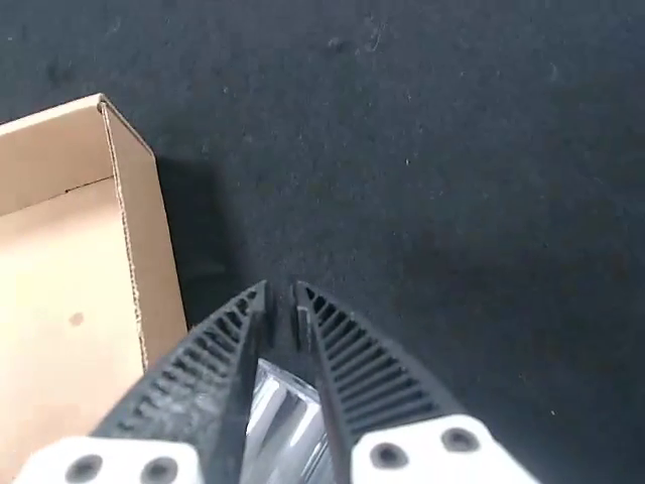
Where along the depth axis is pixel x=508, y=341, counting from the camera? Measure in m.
Approx. 0.183 m.

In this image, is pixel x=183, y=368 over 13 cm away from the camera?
No.

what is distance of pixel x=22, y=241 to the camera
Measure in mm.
Approx. 239 mm.

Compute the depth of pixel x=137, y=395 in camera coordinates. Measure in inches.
Approx. 3.5 in.

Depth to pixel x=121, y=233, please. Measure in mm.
Approx. 230 mm.

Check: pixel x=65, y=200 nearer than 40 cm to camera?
Yes.

